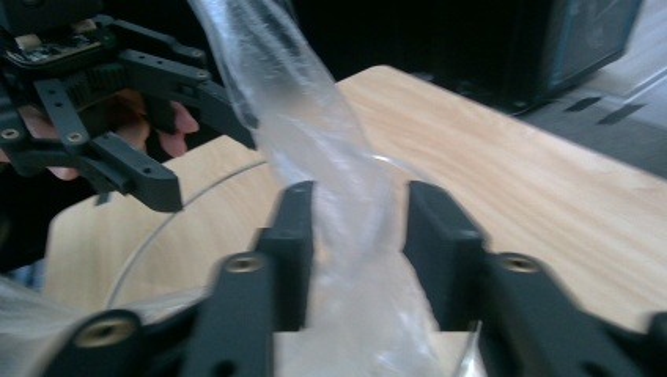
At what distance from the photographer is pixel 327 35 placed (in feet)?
4.28

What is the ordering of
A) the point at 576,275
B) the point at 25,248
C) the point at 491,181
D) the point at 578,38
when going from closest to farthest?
the point at 576,275
the point at 491,181
the point at 25,248
the point at 578,38

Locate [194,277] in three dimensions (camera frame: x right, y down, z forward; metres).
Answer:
(-0.148, 0.095, 0.365)

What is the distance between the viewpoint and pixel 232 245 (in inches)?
15.20

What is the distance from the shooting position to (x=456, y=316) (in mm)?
76

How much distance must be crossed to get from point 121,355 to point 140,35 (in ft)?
0.66

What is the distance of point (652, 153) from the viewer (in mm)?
1158

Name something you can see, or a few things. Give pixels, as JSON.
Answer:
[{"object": "clear plastic bag", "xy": [315, 157]}]

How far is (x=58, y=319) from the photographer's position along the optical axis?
0.36m

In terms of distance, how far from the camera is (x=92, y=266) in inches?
16.18

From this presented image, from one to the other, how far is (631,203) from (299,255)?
0.38 m

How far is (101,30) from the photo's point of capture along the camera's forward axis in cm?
18.5

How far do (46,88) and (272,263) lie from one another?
15.8 cm

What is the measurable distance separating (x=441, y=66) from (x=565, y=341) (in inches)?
64.81

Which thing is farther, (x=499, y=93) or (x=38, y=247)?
(x=499, y=93)

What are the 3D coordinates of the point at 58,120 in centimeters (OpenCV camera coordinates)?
(-11.8, -2.9, 14.6)

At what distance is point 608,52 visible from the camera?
57.78 inches

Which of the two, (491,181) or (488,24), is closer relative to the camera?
(491,181)
